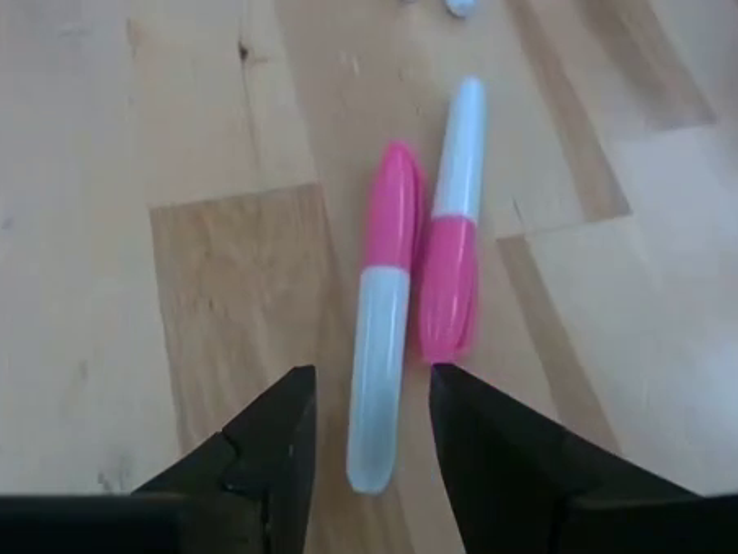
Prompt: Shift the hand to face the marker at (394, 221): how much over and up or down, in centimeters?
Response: Right 0.6 cm, then up 2.8 cm.

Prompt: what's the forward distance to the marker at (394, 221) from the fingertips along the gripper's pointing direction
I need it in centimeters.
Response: About 3.5 cm.

